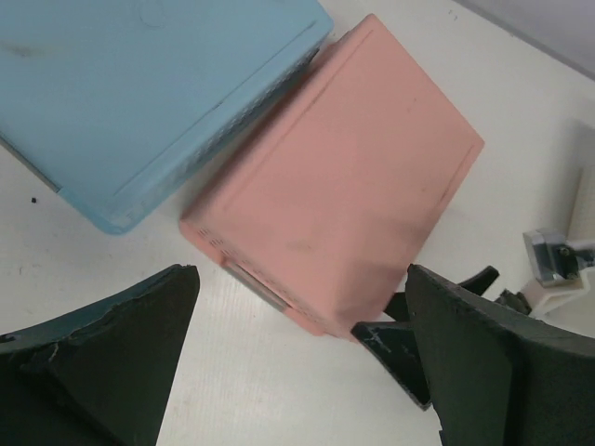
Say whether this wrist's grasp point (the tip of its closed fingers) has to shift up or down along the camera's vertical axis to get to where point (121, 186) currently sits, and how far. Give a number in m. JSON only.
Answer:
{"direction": "up", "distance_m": 0.048}

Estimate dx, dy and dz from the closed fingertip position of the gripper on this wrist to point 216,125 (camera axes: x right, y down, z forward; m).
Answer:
(-0.066, -0.099, 0.142)

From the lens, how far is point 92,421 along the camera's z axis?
7.9 cm

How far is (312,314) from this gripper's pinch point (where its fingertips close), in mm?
202

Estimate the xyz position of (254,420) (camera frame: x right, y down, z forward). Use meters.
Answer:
(-0.046, 0.205, 0.383)

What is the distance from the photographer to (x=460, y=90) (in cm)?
50.4

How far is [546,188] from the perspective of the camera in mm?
564

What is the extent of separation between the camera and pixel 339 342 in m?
0.423

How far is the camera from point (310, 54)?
349 millimetres

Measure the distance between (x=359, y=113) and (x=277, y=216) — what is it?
129mm

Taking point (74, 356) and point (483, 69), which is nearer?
point (74, 356)

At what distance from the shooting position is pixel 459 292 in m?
0.109

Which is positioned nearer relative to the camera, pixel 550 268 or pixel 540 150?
pixel 550 268

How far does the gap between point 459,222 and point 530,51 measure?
1.016 feet

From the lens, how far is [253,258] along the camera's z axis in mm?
300

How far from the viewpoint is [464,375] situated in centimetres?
9.4

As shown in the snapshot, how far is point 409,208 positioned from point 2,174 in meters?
0.369

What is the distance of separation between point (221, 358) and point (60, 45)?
0.301 meters

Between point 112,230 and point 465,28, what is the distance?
1.738 ft

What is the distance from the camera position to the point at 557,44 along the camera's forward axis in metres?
0.581

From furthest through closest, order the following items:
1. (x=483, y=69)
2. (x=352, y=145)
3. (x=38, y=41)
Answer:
(x=483, y=69) > (x=352, y=145) > (x=38, y=41)

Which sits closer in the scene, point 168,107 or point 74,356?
point 74,356

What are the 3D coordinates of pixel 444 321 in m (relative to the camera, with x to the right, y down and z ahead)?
(0.043, 0.028, 0.107)

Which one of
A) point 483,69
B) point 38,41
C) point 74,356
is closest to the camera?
point 74,356

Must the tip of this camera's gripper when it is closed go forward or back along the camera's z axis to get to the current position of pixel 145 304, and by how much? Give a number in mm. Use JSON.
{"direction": "back", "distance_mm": 45}

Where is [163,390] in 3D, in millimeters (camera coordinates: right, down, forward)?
(-44, 53, 118)

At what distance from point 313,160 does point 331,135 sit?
3.1 cm
